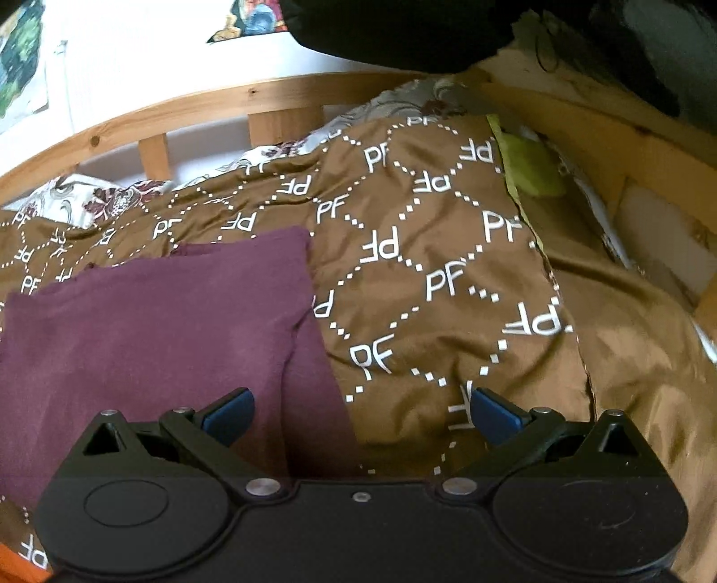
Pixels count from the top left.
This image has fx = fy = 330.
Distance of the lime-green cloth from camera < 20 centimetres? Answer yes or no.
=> No.
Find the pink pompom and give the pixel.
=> Not in this picture.
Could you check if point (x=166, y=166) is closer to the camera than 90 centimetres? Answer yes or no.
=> Yes.
